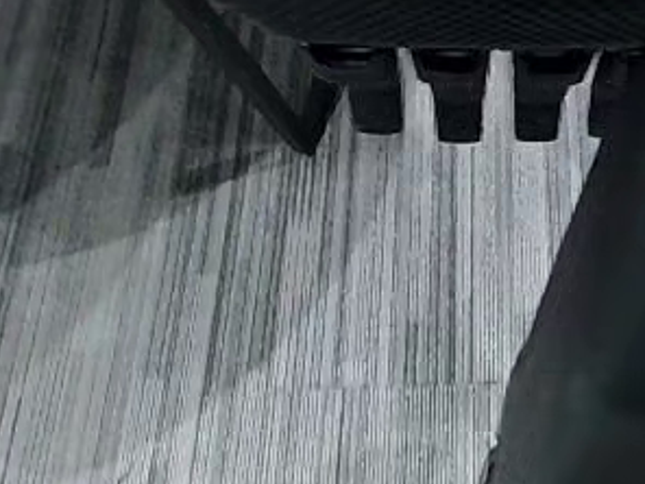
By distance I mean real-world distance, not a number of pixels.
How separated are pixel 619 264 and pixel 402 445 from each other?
1.871 feet

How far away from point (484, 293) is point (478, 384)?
0.084m

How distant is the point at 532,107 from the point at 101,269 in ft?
2.261

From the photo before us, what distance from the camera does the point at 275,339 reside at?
67.1 cm

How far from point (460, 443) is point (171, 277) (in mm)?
342

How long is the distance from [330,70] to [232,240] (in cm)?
60.2

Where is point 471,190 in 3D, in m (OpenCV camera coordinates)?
(0.146, -0.050, 0.642)

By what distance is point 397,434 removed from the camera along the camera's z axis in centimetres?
59.6

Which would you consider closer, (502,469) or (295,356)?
(502,469)

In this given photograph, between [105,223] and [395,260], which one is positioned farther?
[105,223]

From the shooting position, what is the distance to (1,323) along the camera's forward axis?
31.24 inches

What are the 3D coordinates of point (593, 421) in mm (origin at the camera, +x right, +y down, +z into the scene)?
(24, 17, 57)

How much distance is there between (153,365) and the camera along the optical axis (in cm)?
71.1

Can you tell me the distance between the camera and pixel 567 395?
2.33 inches

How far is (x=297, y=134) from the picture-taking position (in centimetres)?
70.4

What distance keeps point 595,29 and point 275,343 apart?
617 mm

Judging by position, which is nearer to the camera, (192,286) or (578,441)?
(578,441)

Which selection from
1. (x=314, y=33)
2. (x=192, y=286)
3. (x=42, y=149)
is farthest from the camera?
(x=42, y=149)

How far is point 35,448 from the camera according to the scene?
0.729 m

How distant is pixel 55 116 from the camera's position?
0.861m

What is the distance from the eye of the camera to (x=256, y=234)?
716 millimetres

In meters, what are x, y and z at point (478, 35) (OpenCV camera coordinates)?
(0.018, -0.025, 0.078)

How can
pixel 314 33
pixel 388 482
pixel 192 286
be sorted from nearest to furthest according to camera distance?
pixel 314 33, pixel 388 482, pixel 192 286
